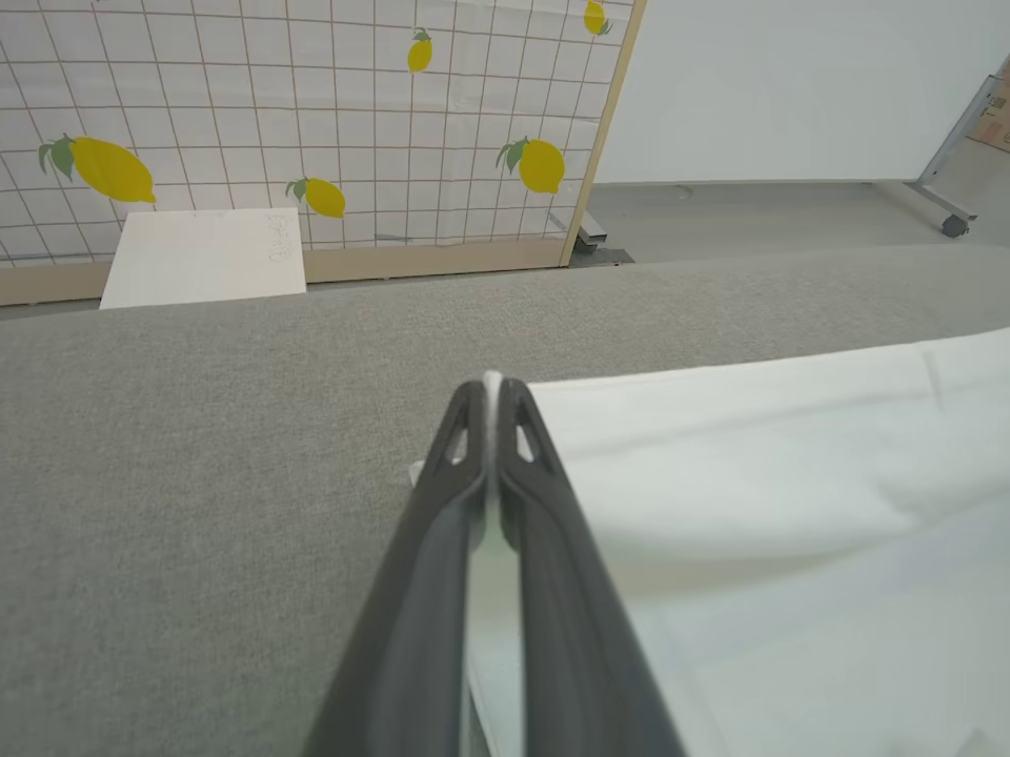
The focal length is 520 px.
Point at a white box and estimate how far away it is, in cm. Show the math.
Location: (207, 254)
Edge pixels: (113, 261), (301, 247)
Apparent size = sqrt((301 - 113)**2 + (261 - 247)**2) = 189 px
Real size ~ 22.6 cm
Distance from the camera = focal length * real size / apparent size = 520 * 22.6 / 189 = 62.2 cm
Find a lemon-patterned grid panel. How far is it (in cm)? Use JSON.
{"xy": [222, 104], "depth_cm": 63.0}
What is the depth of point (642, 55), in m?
0.91
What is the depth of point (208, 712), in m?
0.15
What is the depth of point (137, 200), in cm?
68.0
